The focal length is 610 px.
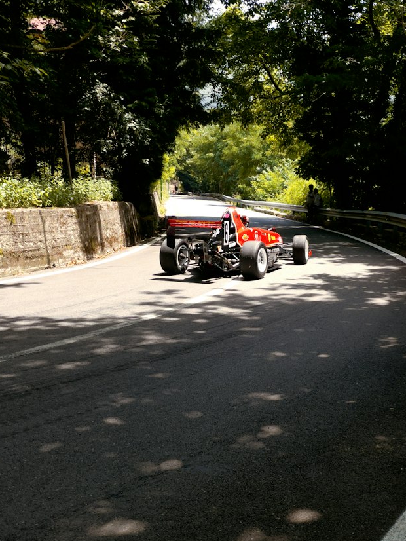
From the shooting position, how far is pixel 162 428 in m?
3.94

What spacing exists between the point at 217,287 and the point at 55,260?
4120mm

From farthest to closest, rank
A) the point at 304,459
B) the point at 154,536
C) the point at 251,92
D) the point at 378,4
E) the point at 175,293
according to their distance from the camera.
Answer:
the point at 251,92 > the point at 378,4 > the point at 175,293 > the point at 304,459 > the point at 154,536

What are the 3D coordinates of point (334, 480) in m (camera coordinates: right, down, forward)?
(0.72, 1.14, 3.22)

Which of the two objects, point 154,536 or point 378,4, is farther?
point 378,4

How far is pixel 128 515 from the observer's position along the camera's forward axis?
2.89 metres

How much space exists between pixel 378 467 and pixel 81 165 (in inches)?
973

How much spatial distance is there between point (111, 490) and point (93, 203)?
1228 cm

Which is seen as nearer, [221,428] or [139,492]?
[139,492]

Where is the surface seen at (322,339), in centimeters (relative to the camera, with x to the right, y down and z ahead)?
(124, 71, 625)

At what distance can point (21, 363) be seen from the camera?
530 cm

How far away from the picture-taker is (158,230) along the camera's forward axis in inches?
923

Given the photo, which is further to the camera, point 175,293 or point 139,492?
point 175,293

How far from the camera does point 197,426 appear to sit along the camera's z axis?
3.97 m

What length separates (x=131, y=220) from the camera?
18.4 metres

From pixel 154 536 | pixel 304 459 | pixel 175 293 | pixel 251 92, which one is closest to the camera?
pixel 154 536

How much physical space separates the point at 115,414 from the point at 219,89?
26.6 meters

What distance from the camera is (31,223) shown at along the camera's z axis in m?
11.5

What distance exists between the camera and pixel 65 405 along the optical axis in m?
4.31

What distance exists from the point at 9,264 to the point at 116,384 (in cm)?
659

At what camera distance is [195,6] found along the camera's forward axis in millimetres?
23589

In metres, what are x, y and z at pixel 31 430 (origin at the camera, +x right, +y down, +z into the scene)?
(-1.07, 1.00, 3.85)

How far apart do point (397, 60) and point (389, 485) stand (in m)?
23.1
